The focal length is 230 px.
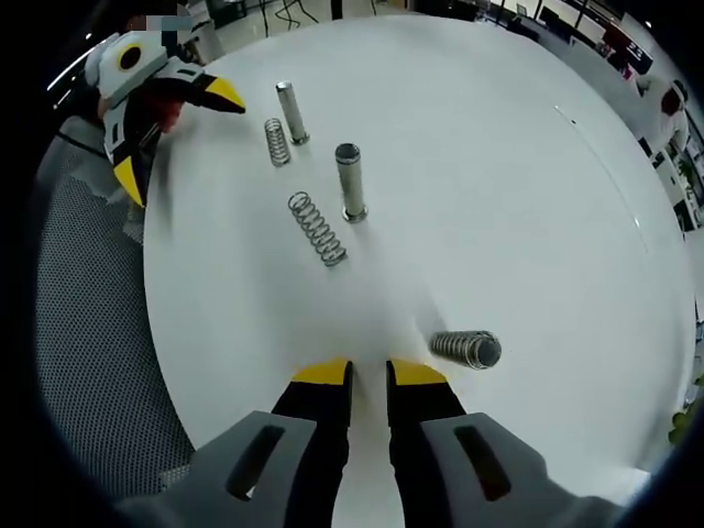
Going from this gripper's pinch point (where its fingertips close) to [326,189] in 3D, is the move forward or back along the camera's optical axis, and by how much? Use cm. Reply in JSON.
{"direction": "forward", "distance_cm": 3.3}

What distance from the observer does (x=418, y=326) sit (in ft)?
0.418

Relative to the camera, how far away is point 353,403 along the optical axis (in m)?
0.114

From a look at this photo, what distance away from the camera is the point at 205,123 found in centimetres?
20.1

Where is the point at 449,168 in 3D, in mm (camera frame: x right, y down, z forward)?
(69, -72, 163)

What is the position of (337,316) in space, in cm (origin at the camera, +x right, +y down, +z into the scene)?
(-1.3, 3.2, 13.1)

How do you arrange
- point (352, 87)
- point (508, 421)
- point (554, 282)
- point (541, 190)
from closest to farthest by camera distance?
point (508, 421) < point (554, 282) < point (541, 190) < point (352, 87)

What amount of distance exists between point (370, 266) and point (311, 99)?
190 millimetres

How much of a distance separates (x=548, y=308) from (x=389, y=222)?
0.435 feet

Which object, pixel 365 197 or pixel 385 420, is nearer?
pixel 385 420

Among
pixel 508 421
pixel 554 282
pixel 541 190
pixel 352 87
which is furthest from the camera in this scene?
pixel 352 87

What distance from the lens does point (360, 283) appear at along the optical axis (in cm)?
13.6

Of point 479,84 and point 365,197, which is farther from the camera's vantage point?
point 479,84

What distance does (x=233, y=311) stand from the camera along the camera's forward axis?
0.436ft

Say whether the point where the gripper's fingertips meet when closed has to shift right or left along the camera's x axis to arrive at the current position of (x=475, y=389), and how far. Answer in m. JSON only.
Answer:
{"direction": "right", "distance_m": 0.066}

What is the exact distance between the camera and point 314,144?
173 mm

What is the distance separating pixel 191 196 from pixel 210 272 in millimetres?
84

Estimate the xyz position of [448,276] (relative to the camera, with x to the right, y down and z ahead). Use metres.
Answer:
(0.054, 0.009, 0.136)

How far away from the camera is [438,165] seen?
16.3 centimetres

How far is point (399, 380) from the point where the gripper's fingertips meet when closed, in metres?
0.041

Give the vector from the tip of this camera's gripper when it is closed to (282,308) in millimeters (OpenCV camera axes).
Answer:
(-51, -33, 8)

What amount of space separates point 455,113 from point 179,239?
11.12 inches

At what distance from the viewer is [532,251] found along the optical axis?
140mm

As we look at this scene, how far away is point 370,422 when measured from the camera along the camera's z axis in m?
0.110

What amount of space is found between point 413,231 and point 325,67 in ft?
0.848

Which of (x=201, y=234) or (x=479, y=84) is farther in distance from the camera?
(x=479, y=84)
